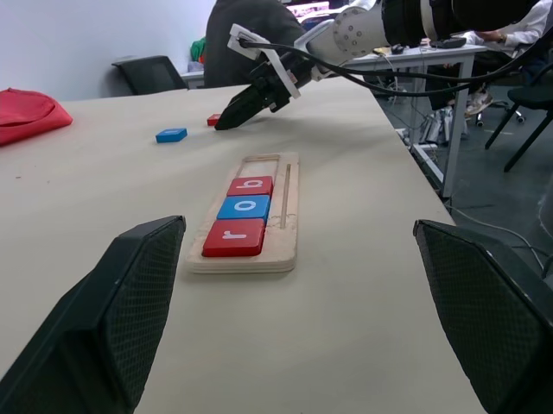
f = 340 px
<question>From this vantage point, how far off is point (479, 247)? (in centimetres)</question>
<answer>7.2 cm.</answer>
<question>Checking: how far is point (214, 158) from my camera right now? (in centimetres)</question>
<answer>34.1 cm.</answer>
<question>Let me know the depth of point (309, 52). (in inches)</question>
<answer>15.3 in.</answer>
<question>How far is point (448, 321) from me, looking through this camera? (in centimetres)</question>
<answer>8.2 cm.</answer>
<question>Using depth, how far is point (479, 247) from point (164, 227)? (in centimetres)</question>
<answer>7.4 cm.</answer>
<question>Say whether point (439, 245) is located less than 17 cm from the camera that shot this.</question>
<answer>Yes.</answer>
